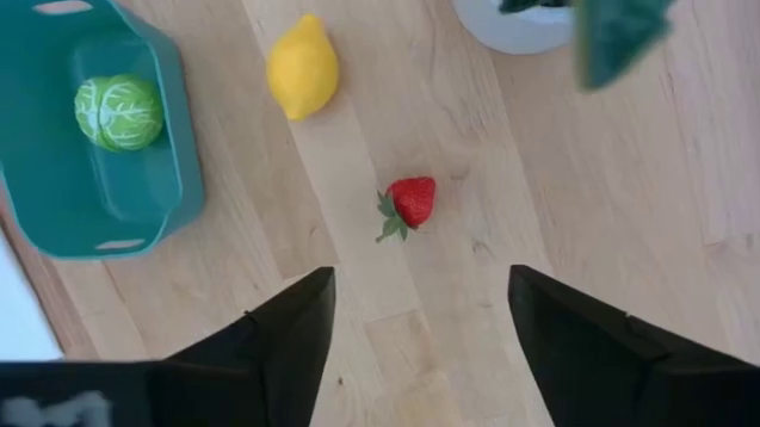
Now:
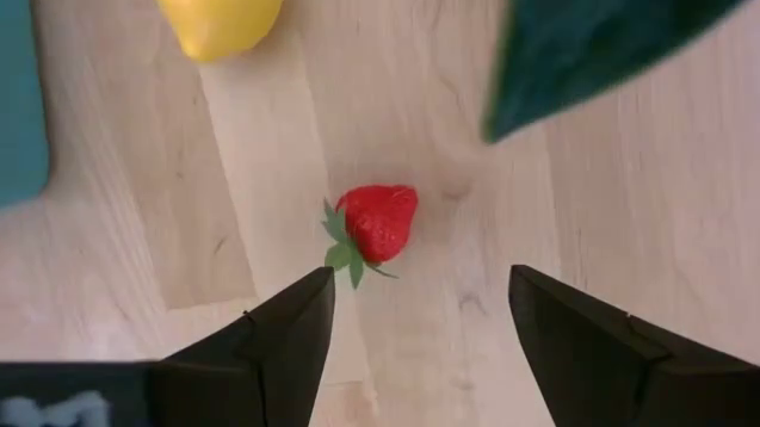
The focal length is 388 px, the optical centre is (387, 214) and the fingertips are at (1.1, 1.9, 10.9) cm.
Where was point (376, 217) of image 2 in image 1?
[411, 196]
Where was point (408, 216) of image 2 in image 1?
[431, 194]
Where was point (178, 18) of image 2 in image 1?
[283, 98]
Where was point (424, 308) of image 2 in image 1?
[449, 253]
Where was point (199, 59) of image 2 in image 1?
[295, 119]
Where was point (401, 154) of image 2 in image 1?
[421, 156]
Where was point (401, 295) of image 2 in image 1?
[433, 245]
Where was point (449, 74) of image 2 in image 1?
[444, 102]
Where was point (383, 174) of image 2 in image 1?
[411, 170]
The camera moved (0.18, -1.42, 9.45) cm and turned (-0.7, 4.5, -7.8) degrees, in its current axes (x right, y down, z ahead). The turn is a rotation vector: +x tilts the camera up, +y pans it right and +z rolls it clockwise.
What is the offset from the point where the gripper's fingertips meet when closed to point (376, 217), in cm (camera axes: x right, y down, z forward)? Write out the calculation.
Match in image 1: (411, 196)
Lens distortion: small
Corrected for the turn = (411, 196) rotated by (0.7, -4.5, 7.8) degrees = (383, 193)
Parallax in y = 193 - 217 = -24 px
Pixels from centre = 193 - 214 = -21 px
Depth = (focal length * move down - pixels from centre * move ahead) / parallax = (388 * (-1.42) - (-21) * 9.45) / (-24) = (-550.96 - (-198.45)) / (-24) = -352.51 / (-24) = 14.7 cm
Right of the camera = (x - centre x) * depth / focal length = (376 - 387) * 14.7 / 388 = -0.4 cm
Down from the camera = (y - centre y) * depth / focal length = (217 - 214) * 14.7 / 388 = 0.1 cm
From the fingertips = (right, down, depth) - fingertips = (-0.4, 0.1, 14.7) - (1.1, 1.9, 10.9) = (-1.5, -1.8, 3.8) cm
Between the fingers? no
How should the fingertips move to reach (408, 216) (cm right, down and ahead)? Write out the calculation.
Match in image 1: (431, 194)
Lens distortion: small
Corrected for the turn = (431, 194) rotated by (0.7, -4.5, 7.8) degrees = (403, 193)
Parallax in y = 193 - 216 = -23 px
Pixels from centre = 193 - 214 = -21 px
Depth = (focal length * move down - pixels from centre * move ahead) / parallax = (388 * (-1.42) - (-21) * 9.45) / (-23) = (-550.96 - (-198.45)) / (-23) = -352.51 / (-23) = 15.3 cm
Right of the camera = (x - centre x) * depth / focal length = (408 - 387) * 15.3 / 388 = 0.8 cm
Down from the camera = (y - centre y) * depth / focal length = (216 - 214) * 15.3 / 388 = 0.1 cm
From the fingertips = (right, down, depth) - fingertips = (0.8, 0.1, 15.3) - (1.1, 1.9, 10.9) = (-0.3, -1.8, 4.4) cm
Between the fingers? no
